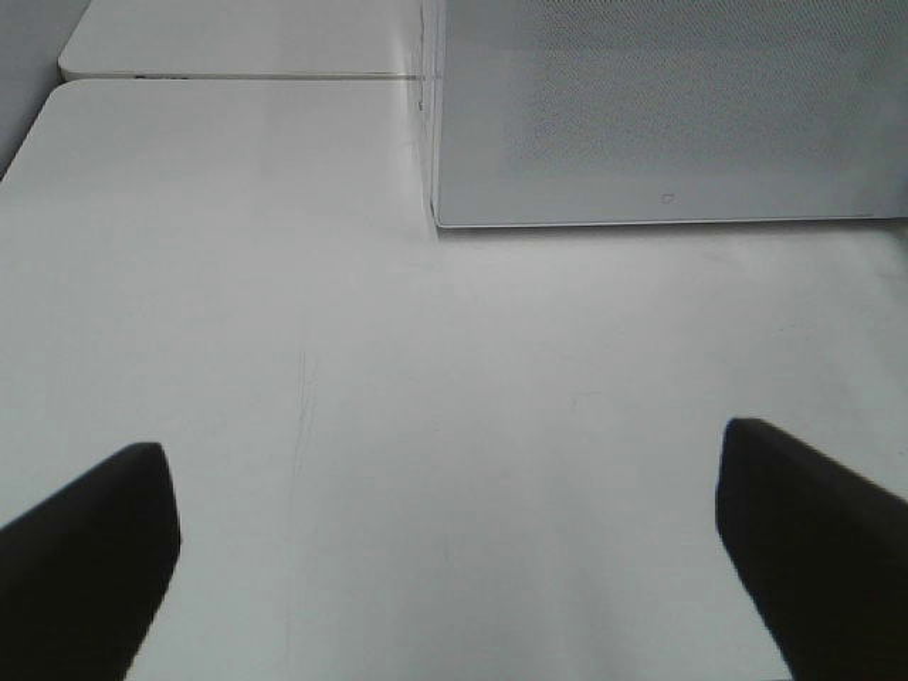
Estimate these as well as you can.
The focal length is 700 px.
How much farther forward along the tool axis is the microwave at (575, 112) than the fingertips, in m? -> about 0.372 meters
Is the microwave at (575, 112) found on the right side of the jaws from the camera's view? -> yes
